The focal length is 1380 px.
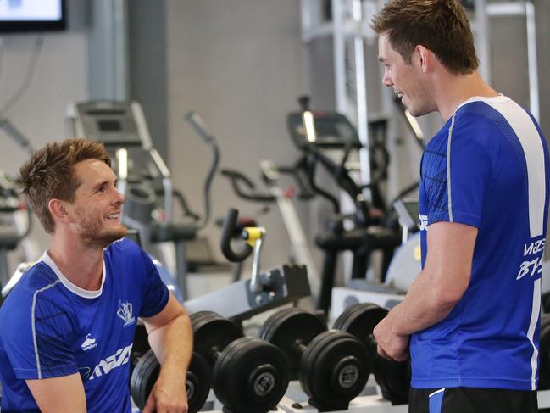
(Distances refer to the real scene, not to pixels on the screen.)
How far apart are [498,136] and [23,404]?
51.2 inches

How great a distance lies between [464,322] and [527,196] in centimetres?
29

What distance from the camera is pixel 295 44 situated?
51.6 ft

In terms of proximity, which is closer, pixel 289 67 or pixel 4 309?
pixel 4 309

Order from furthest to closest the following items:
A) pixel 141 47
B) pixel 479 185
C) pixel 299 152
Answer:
pixel 299 152 → pixel 141 47 → pixel 479 185

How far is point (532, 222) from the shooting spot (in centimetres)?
287

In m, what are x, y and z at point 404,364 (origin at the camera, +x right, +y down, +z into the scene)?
(0.43, 0.52, 4.56)

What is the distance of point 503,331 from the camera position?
2.81m

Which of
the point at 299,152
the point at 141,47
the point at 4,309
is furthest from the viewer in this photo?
the point at 299,152

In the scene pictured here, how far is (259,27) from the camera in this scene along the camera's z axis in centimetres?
1548

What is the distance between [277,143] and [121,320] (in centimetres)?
1204

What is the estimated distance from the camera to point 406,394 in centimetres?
459

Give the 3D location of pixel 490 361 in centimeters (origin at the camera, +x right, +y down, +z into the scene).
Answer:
(43, 31, 277)

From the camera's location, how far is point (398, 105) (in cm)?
1052

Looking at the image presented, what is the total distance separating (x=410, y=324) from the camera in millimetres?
2878

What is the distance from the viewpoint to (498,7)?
7678 mm

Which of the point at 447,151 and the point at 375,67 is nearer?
the point at 447,151

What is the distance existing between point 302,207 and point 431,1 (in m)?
12.8

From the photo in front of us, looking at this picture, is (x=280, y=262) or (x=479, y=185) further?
(x=280, y=262)

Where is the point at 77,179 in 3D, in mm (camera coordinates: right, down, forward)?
(-492, -68, 3448)

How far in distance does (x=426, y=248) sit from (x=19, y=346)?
97 centimetres

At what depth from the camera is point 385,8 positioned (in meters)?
2.92

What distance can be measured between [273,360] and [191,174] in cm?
1052
